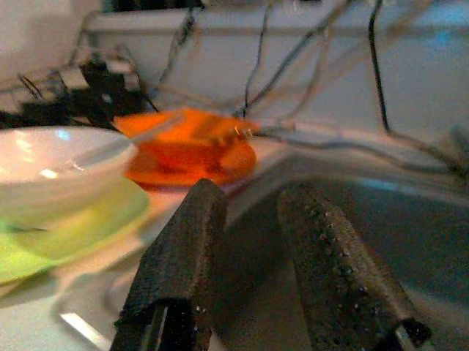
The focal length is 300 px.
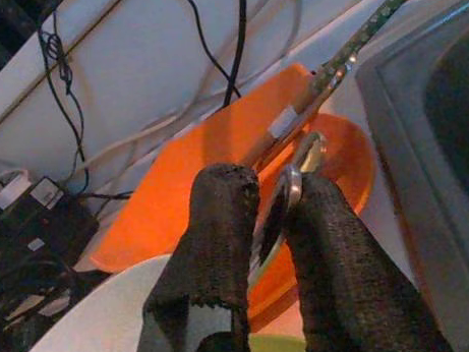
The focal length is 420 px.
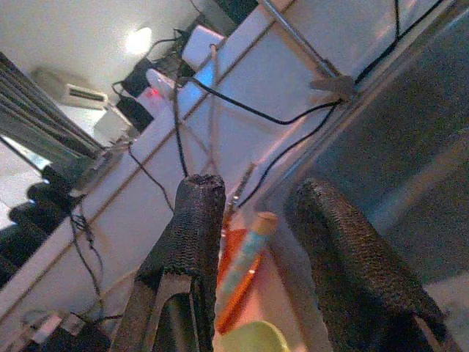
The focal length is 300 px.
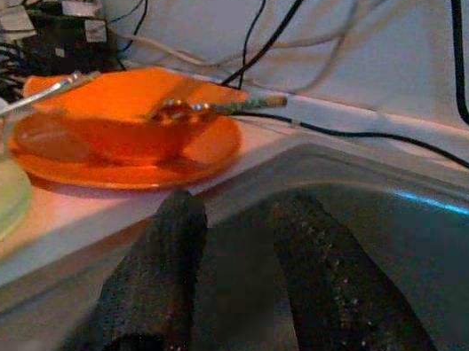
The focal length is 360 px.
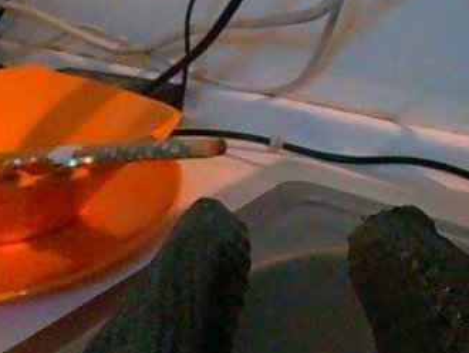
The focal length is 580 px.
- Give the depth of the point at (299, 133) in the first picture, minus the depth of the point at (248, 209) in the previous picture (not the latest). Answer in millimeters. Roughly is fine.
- 265 mm.
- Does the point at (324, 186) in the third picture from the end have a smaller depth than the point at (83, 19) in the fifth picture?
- Yes.
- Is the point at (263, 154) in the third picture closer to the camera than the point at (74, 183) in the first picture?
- No.
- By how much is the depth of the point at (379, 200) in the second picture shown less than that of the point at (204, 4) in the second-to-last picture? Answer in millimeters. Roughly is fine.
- 264 mm.
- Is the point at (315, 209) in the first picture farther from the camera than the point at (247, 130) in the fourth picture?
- No.
